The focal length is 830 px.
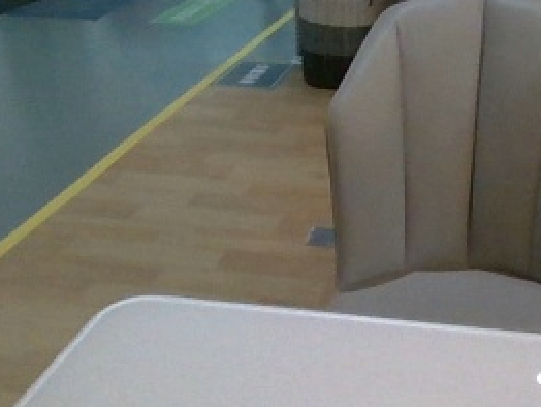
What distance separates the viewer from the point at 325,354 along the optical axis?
755mm

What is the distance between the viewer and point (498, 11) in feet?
4.237

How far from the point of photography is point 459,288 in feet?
4.593

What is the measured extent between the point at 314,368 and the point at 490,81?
754 millimetres

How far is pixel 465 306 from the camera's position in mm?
1341

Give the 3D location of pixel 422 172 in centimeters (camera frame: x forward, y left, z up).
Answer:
(140.8, -26.0, 5.3)

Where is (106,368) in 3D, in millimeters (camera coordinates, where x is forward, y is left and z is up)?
(759, 144, -149)

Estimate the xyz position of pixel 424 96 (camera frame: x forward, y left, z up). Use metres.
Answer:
(1.358, -0.253, 0.175)

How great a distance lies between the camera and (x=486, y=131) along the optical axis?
1.361 metres

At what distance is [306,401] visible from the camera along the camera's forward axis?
693 mm

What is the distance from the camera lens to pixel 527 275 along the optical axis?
4.650 ft

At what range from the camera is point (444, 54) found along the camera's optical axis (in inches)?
52.23

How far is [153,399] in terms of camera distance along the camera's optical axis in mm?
712
